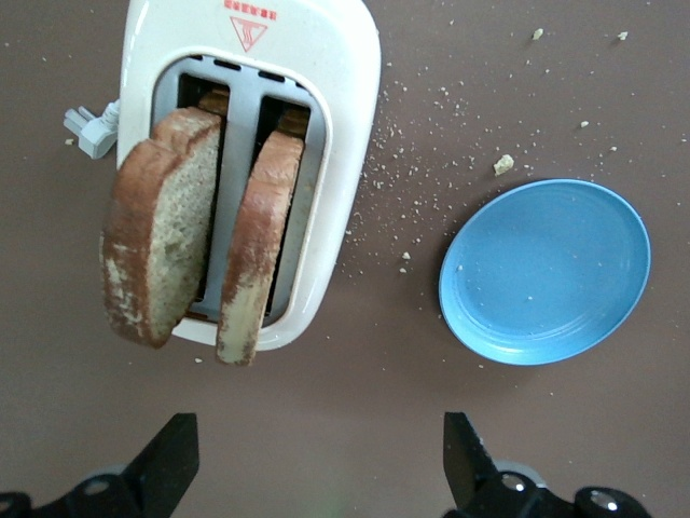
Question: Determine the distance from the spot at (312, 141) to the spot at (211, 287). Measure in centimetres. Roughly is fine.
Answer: 11 centimetres

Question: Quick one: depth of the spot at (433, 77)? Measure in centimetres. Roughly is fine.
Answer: Roughly 35 centimetres from the viewpoint.

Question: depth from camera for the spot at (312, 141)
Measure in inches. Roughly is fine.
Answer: Roughly 9 inches.

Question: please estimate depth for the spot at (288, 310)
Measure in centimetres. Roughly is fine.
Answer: The camera is 25 centimetres from the spot at (288, 310).

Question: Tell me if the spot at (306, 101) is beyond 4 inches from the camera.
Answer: yes

